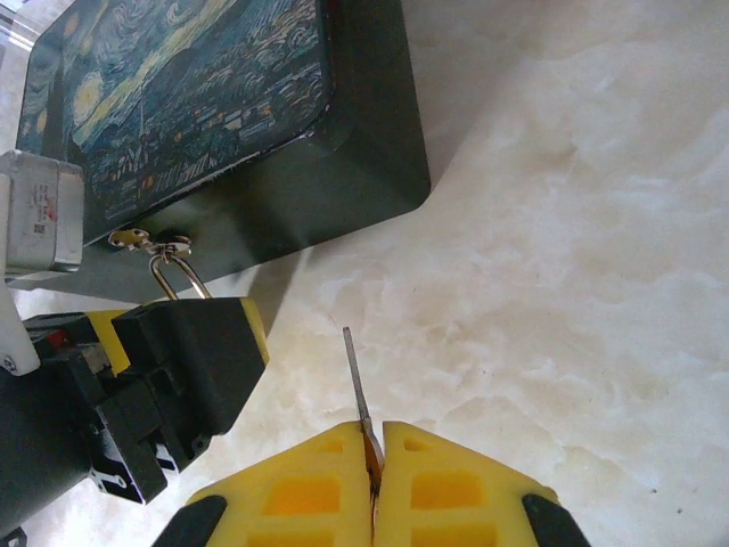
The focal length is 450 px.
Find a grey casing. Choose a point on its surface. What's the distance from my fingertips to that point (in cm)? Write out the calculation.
Where the fingertips would meet: pixel (371, 442), depth ≈ 9.4 cm
Grey casing: pixel (41, 217), depth ≈ 15.9 cm
Forward = object depth - fingertip depth = 15.9 - 9.4 = 6.5 cm
Right of the fingertips ≈ -11.8 cm
Down from the fingertips ≈ -5.6 cm
Total distance = √(forward² + right² + down²) = √(6.5² + (-11.8)² + (-5.6)²) = 14.6 cm
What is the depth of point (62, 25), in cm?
28.0
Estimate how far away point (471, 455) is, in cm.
7.7
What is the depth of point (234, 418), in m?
0.187
